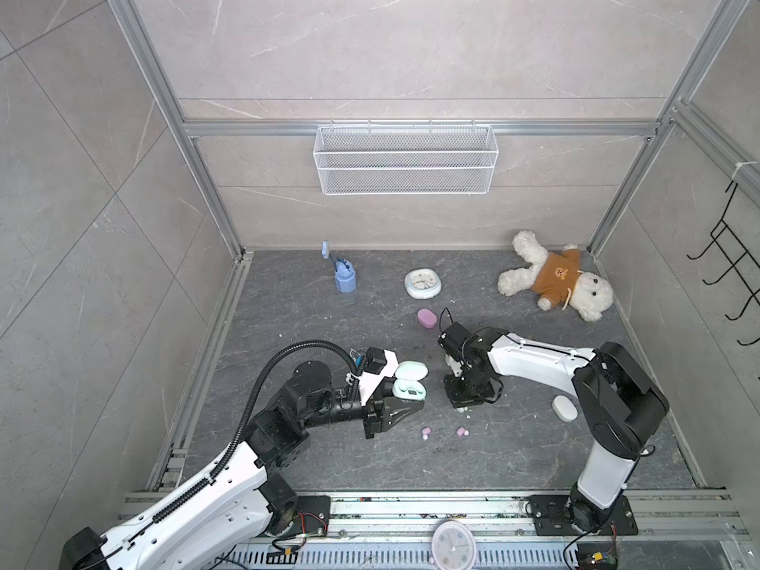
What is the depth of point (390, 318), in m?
1.064
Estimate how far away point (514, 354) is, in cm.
61.7
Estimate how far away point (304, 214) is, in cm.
114.1
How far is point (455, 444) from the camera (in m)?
0.843
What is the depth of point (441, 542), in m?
0.706
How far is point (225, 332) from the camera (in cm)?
104.6
